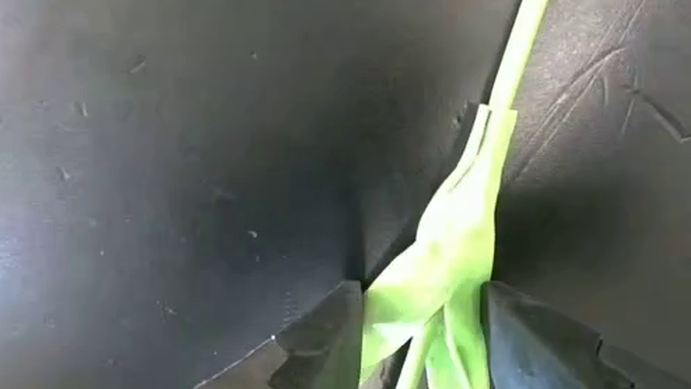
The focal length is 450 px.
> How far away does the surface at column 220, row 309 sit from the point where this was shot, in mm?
About 106 mm.
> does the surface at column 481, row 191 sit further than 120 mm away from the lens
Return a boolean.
false
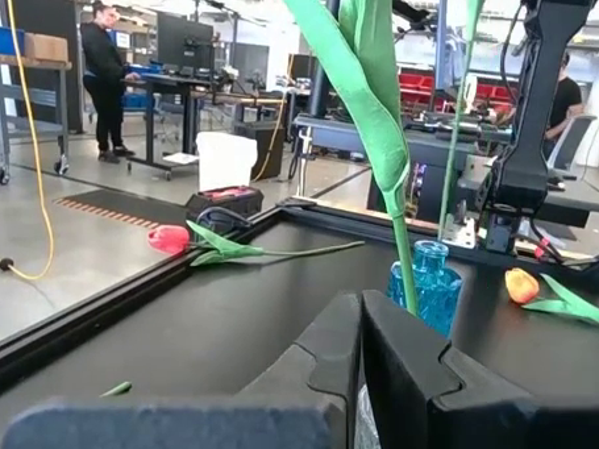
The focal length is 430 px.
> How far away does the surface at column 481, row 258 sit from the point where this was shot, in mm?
About 649 mm.
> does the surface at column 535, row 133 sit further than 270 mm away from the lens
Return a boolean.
true
